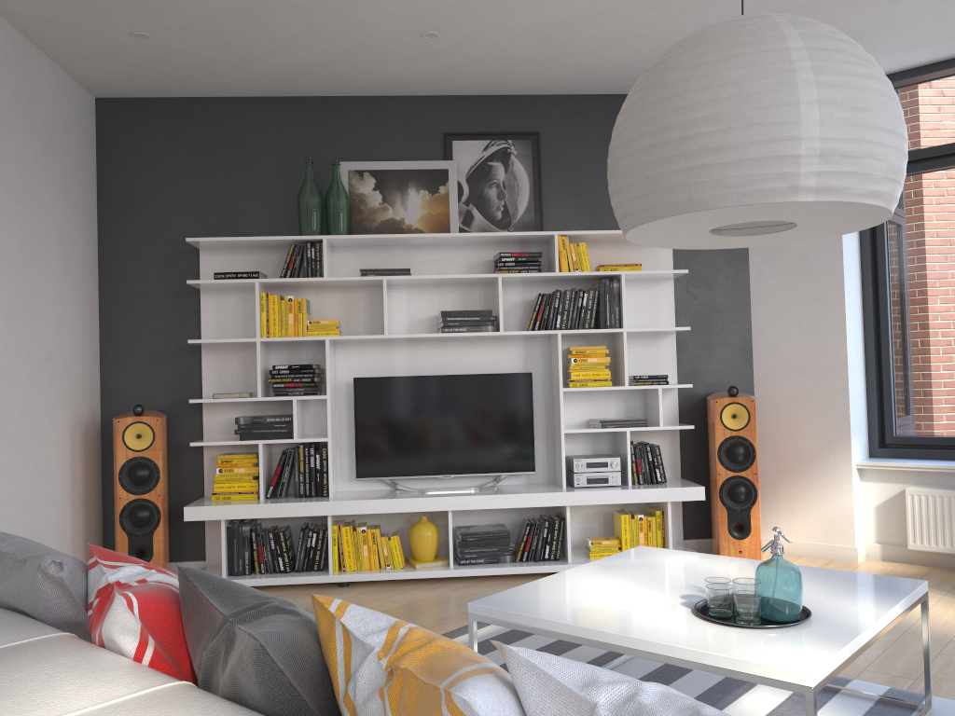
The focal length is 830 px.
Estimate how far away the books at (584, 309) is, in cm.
512.1
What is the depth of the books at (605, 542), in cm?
502.1
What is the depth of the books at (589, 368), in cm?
514.7
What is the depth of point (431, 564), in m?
4.941
